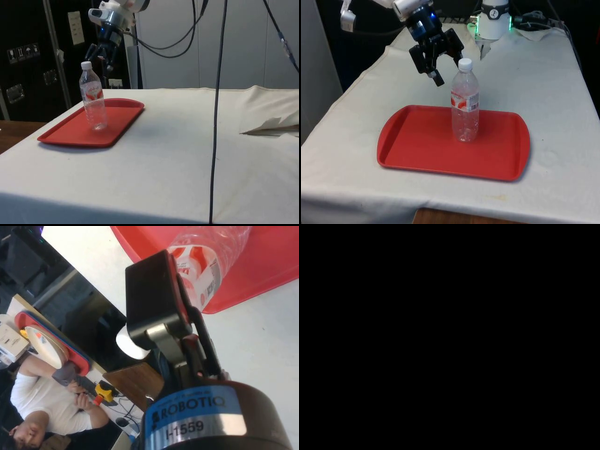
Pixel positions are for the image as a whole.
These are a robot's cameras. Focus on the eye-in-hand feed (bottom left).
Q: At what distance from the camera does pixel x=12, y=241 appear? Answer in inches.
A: 51.8 in
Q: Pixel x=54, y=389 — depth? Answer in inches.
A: 69.2 in
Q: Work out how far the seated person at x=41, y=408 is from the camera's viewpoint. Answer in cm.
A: 170.6 cm
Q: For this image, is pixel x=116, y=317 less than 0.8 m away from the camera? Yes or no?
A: no
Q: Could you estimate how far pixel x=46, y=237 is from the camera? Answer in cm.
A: 60.7 cm
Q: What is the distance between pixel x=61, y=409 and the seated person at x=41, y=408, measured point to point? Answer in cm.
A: 11.6 cm
